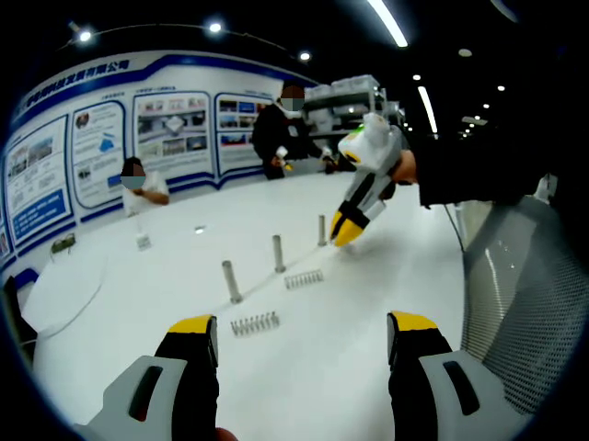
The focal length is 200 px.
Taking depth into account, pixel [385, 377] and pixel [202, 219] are 24 inches apart.
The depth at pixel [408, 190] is 35 inches.
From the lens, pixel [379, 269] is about 11 inches away.
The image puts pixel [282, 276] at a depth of 11 inches.
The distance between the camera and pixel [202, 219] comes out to 23 inches.
